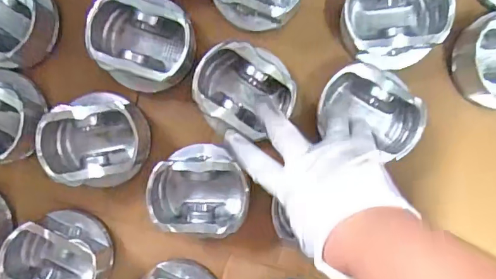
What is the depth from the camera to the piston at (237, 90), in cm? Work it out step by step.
Edge pixels: (192, 90), (296, 90)
Actual size across the line of sight ≈ 10.1 cm
Size in the image = 296 - 192 = 104 px
Focal length ≈ 440 px
Distance from the camera = focal length × actual size / size in the image = 440 × 10.1 / 104 = 42.7 cm
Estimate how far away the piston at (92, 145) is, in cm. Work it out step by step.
Edge pixels: (34, 140), (151, 139)
Actual size across the line of sight ≈ 11.5 cm
Size in the image = √((151 - 34)² + (140 - 139)²) = 117 px
Distance from the camera = focal length × actual size / size in the image = 440 × 11.5 / 117 = 43.2 cm
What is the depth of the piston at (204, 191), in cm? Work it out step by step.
Edge pixels: (146, 189), (250, 189)
Actual size across the line of sight ≈ 10.2 cm
Size in the image = 250 - 146 = 104 px
Distance from the camera = focal length × actual size / size in the image = 440 × 10.2 / 104 = 43.2 cm
